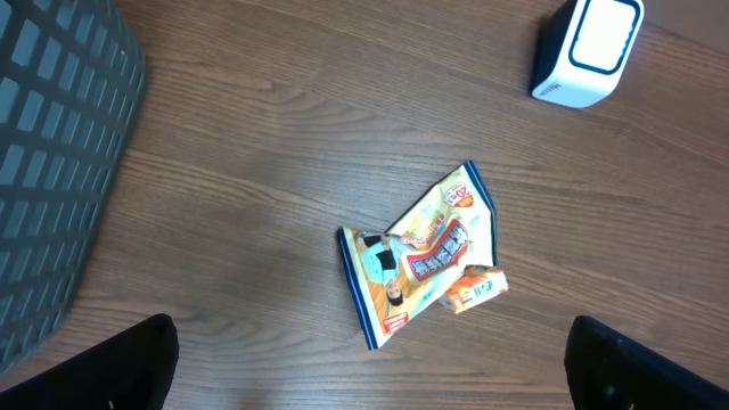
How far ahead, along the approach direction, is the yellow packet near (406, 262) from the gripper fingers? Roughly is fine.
0.28 m

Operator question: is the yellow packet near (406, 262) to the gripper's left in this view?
no

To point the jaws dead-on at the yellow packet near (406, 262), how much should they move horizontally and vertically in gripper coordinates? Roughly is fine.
right 0.04 m and down 0.17 m

